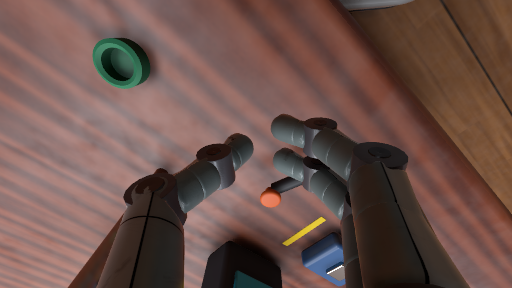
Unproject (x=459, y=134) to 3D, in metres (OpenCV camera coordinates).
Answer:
(1.097, -0.051, 1.104)

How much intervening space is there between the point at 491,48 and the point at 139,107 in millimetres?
1399

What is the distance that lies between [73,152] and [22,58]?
0.391 feet

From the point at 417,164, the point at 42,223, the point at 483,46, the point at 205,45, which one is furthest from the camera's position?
the point at 483,46

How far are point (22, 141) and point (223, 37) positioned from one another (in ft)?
1.00

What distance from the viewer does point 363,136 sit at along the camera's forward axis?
25.9 centimetres

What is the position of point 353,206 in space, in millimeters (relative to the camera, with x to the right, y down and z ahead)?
(30, 19, 63)

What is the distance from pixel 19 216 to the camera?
344 millimetres

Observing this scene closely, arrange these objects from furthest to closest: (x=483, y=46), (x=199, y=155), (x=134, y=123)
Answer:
(x=483, y=46) > (x=134, y=123) > (x=199, y=155)

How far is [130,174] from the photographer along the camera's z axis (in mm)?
296

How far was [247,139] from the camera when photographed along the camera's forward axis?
0.12m

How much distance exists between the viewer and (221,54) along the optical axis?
216 millimetres

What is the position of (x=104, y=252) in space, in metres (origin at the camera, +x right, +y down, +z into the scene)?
(-0.133, 0.095, 0.180)

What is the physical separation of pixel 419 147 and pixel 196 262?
418 millimetres

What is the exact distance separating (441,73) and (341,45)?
110.3cm

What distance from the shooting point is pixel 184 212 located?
9.0 cm

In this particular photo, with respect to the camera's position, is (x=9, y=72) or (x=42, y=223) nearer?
(x=9, y=72)

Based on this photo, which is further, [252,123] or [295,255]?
[295,255]

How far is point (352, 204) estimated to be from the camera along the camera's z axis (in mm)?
64

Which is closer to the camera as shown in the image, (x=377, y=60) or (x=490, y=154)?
(x=377, y=60)

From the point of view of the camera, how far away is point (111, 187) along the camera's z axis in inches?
12.16

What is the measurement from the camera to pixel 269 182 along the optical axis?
0.30m

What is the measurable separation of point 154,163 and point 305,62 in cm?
23.5
